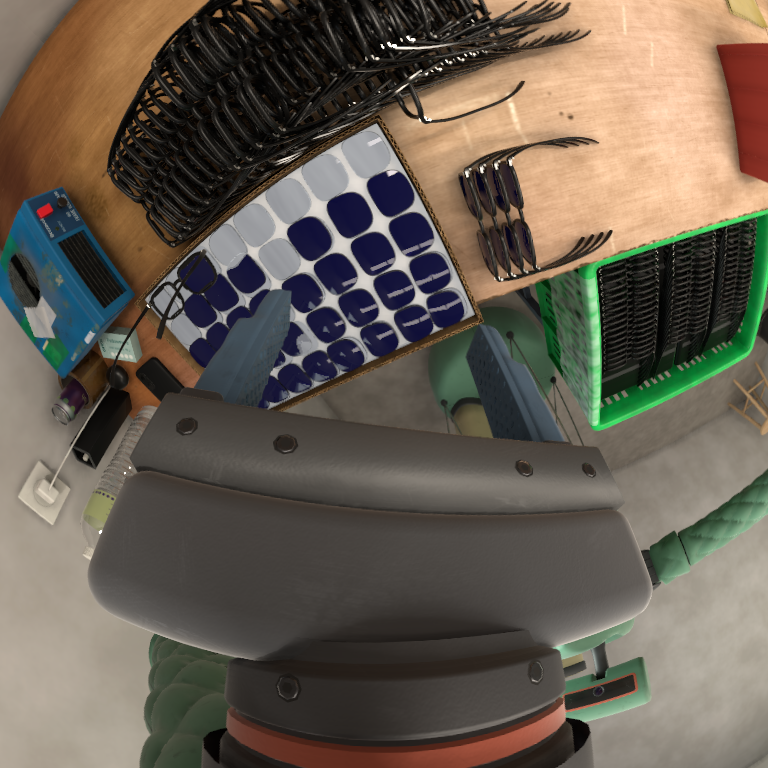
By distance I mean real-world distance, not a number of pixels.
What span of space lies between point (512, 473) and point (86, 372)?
672mm

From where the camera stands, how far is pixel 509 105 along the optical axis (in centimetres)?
25.7

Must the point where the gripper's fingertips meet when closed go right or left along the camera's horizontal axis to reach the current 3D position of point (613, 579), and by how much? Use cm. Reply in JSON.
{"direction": "right", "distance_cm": 4.5}

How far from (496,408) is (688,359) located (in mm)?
880

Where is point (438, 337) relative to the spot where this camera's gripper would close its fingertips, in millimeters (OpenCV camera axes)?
(71, -33, 272)

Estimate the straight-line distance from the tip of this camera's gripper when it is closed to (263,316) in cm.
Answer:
5.7

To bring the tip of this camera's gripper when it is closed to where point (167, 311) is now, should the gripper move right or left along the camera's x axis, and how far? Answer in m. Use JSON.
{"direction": "left", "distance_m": 0.206}

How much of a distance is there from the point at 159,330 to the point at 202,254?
126 millimetres

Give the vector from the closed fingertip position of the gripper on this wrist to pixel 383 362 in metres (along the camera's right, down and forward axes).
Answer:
(-0.001, -0.002, 0.296)

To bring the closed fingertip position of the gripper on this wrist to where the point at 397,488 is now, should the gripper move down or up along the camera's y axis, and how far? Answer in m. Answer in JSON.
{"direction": "down", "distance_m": 0.046}

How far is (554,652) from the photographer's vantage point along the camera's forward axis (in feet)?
0.11

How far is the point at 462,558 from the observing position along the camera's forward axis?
47 millimetres

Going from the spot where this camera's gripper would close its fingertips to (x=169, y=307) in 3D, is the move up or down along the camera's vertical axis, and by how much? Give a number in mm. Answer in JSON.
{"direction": "up", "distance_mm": 46}

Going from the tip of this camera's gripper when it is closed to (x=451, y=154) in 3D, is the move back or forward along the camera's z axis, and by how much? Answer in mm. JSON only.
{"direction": "forward", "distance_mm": 152}

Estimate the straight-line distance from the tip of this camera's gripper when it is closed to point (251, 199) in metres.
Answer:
0.29

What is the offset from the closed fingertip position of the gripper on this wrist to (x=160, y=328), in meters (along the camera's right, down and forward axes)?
(-0.208, -0.024, 0.104)

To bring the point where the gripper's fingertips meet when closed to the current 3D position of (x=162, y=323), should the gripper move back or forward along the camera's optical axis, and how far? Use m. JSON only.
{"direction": "forward", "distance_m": 0.106}

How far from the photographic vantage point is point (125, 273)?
14.57 inches

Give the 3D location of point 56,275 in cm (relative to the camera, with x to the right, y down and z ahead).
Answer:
(-42.2, -14.0, 25.6)

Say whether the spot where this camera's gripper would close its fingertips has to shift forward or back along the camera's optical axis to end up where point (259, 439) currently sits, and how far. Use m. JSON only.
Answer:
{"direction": "back", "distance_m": 0.091}
